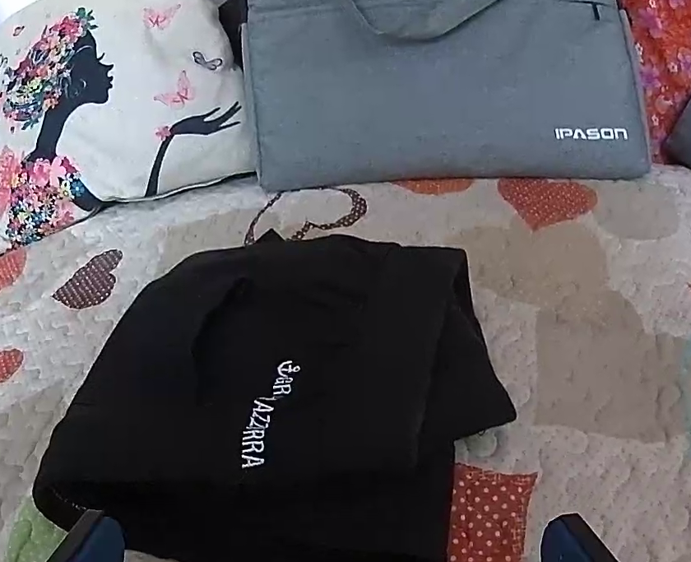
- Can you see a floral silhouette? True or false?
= True.
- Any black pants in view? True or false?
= True.
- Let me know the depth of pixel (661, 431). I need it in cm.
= 21
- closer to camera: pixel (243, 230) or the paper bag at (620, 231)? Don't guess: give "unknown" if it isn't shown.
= unknown
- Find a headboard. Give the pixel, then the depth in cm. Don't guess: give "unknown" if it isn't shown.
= unknown
